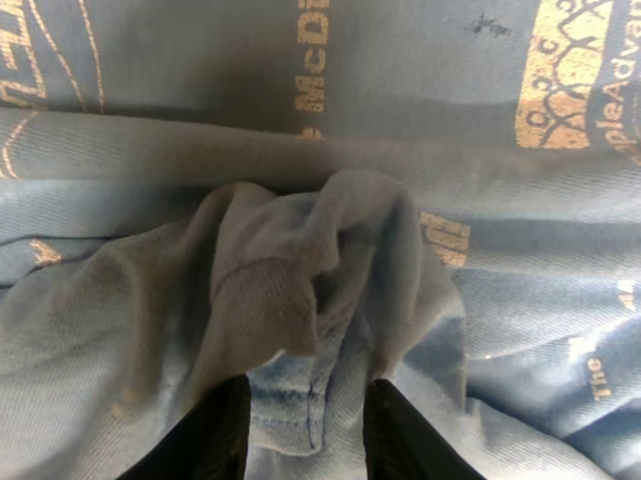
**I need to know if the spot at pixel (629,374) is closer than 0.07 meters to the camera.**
No.

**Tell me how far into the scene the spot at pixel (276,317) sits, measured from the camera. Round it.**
~0.08 meters.

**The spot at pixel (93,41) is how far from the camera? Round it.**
~0.09 meters.

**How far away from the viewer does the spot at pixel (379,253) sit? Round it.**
~0.09 meters.

